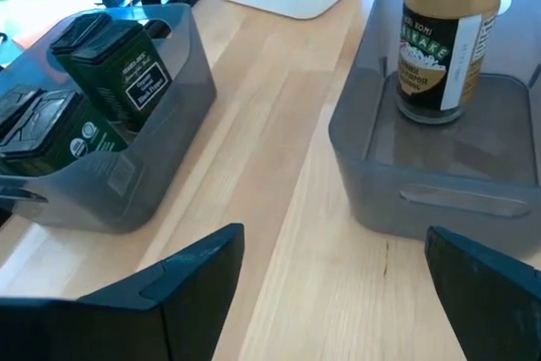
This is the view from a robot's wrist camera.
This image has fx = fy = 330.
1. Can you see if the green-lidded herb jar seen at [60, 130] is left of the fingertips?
Yes
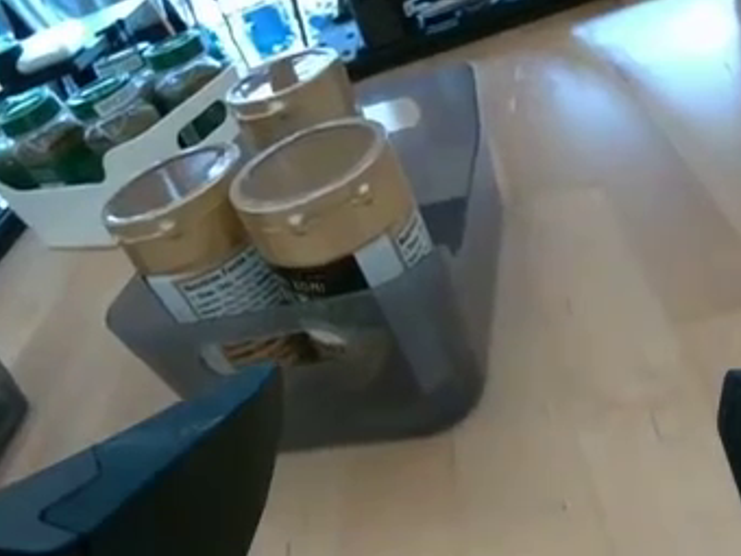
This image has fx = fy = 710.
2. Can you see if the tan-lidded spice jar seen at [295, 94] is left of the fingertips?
Yes
